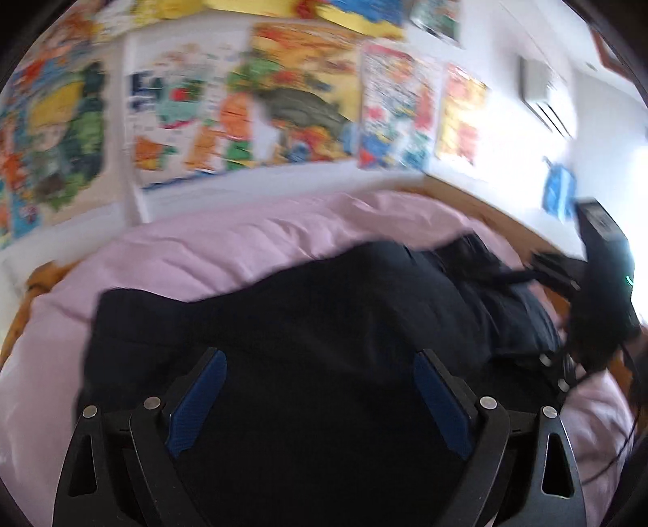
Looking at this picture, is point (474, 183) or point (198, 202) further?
point (474, 183)

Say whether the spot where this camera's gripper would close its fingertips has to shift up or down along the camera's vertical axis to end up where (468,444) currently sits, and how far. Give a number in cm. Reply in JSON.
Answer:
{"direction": "down", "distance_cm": 1.7}

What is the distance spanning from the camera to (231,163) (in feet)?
1.56

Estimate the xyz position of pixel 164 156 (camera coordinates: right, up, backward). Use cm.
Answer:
(-32.1, 25.9, -39.3)

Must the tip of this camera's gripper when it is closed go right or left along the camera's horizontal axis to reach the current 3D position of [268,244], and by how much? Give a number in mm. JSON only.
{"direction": "left", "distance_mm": 86}

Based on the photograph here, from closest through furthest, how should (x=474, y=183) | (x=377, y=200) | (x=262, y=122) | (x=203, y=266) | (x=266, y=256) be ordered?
1. (x=203, y=266)
2. (x=266, y=256)
3. (x=262, y=122)
4. (x=377, y=200)
5. (x=474, y=183)

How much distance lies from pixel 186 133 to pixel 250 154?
6.00 inches

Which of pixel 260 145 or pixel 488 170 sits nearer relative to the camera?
pixel 260 145

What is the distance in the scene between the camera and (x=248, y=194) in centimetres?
53.7

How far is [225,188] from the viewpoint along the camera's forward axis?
504mm

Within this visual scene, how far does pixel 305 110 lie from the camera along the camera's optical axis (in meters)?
0.48

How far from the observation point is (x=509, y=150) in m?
0.87

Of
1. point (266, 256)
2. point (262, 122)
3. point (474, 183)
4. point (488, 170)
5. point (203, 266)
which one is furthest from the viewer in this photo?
point (488, 170)

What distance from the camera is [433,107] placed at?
59.4cm

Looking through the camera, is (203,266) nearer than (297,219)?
Yes

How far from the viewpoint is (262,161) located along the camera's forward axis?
0.51 m

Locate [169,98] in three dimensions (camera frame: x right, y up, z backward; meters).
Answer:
(-0.303, 0.372, -0.331)

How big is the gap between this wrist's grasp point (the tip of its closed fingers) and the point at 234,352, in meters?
0.10

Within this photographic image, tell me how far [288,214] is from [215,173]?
0.19 metres

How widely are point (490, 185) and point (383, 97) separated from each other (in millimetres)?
479

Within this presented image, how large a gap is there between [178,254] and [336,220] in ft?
1.02

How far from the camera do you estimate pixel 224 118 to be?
1.356ft

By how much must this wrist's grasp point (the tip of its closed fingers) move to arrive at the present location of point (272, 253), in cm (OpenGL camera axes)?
(-7.6, 8.1, -26.4)

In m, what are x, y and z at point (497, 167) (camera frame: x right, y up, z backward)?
(0.865, 0.560, -0.895)

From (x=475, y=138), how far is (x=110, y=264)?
3.904 ft

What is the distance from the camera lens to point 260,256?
0.38m

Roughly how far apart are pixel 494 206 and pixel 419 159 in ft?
1.02
